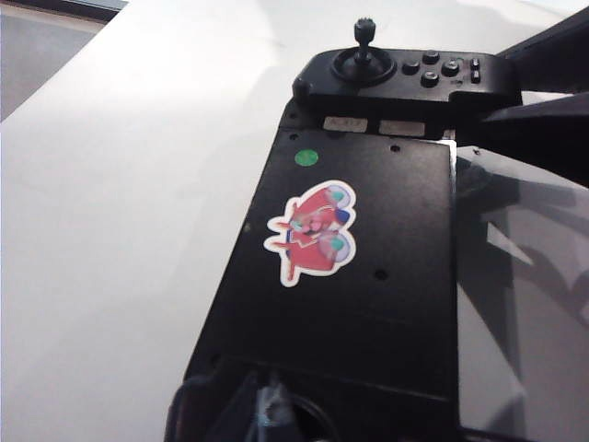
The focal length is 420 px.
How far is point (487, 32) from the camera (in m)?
0.32
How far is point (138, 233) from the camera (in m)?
0.19
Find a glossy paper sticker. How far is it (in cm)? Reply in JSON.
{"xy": [314, 243], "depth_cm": 15.4}
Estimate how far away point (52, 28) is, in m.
1.49
